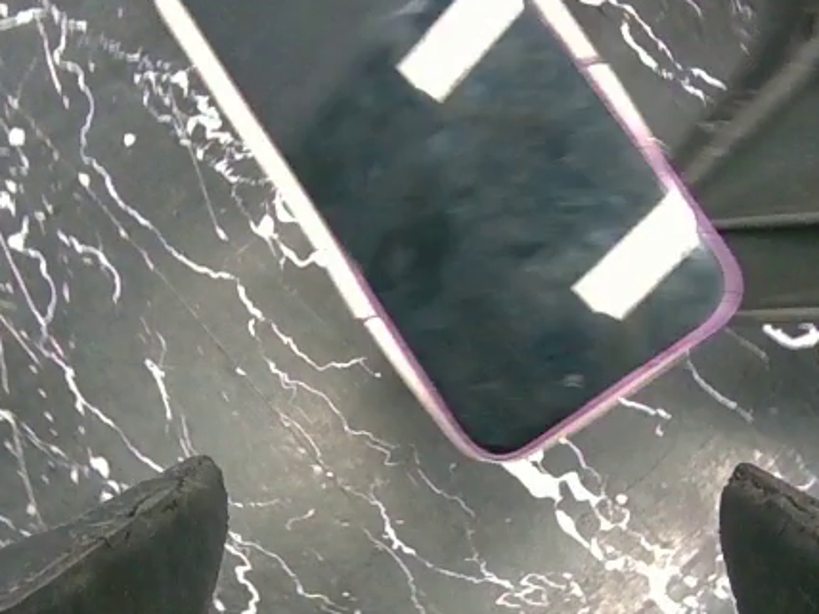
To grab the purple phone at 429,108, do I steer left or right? left
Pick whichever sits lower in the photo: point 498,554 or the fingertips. point 498,554
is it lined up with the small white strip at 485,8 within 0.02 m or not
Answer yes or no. no
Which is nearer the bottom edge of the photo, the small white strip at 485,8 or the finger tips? the finger tips
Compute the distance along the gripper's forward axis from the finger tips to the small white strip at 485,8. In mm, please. 101 mm
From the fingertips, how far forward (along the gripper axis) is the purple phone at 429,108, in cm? 8.4 cm
